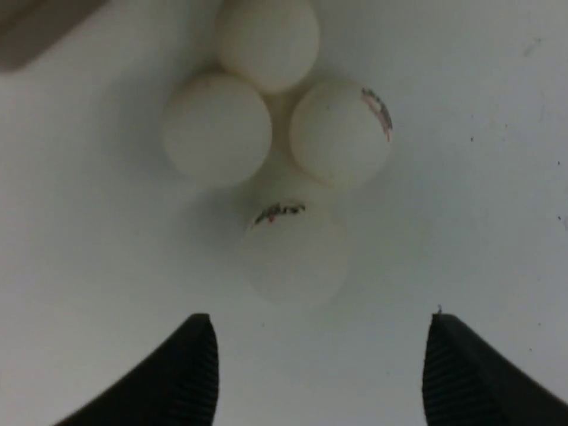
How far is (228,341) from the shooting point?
0.210 m

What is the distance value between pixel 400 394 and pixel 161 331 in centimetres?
10.0

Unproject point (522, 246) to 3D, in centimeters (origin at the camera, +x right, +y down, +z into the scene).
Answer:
(10.7, 1.5, 23.5)

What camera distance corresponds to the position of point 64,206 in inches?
8.20

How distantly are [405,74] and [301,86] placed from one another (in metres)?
0.048

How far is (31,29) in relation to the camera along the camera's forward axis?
21.3 cm

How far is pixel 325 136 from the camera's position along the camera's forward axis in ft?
0.626

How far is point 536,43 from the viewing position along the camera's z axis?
0.815 feet

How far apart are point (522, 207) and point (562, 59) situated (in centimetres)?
7.6

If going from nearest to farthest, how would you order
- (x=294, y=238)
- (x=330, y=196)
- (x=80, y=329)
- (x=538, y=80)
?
(x=294, y=238), (x=80, y=329), (x=330, y=196), (x=538, y=80)

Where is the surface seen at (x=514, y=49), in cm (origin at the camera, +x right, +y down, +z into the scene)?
(10.7, -7.6, 24.6)

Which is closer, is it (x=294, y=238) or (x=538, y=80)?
(x=294, y=238)

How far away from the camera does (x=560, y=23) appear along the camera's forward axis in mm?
252

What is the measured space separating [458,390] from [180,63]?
173 mm

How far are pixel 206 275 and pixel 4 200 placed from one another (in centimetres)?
7.9

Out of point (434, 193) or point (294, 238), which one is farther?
point (434, 193)

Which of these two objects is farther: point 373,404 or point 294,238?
point 373,404

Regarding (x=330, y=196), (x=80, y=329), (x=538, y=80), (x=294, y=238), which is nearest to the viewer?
(x=294, y=238)

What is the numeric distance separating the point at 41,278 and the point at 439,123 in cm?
17.5

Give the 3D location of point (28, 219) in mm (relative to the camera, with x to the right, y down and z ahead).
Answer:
(-95, 2, 206)

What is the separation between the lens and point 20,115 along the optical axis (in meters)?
0.210

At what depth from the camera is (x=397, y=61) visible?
0.775 ft

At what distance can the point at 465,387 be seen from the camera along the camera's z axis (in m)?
0.091
